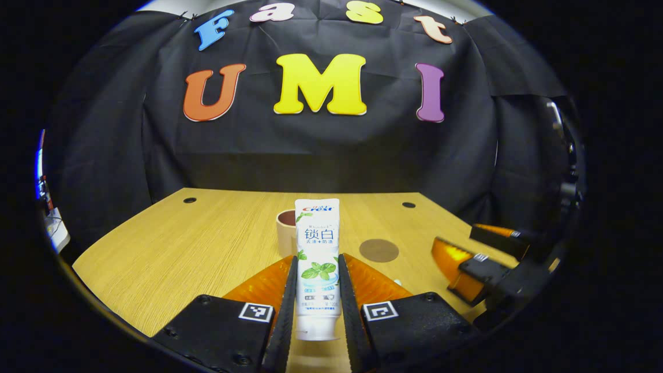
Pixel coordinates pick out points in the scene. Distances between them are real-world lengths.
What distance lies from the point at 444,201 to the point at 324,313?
797mm

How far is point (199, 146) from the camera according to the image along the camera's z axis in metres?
0.587

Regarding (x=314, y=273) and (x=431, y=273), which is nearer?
(x=314, y=273)

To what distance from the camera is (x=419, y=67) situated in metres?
0.546

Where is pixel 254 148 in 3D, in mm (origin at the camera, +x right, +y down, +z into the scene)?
(-282, -160, 621)

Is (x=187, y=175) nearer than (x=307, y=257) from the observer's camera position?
No

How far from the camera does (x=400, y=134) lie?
0.648 metres

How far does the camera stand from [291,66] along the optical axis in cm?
55.0

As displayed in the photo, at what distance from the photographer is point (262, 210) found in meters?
0.529

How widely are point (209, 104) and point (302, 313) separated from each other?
31.92 inches

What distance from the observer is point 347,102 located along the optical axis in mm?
604

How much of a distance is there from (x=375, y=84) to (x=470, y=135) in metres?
0.489

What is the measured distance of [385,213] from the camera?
0.553 metres

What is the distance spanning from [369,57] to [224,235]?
843 mm

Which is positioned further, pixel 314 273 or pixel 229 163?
pixel 229 163

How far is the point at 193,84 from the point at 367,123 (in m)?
0.779

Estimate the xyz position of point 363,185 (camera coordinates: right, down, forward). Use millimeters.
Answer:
(127, -4, 716)

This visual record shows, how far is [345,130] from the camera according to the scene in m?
0.632

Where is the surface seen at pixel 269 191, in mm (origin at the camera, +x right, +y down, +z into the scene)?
(-243, 22, 693)

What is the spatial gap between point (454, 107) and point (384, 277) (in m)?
0.839

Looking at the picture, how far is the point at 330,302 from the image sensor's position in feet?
0.334

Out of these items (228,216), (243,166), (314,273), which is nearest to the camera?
(314,273)

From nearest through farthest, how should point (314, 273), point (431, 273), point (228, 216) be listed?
1. point (314, 273)
2. point (431, 273)
3. point (228, 216)
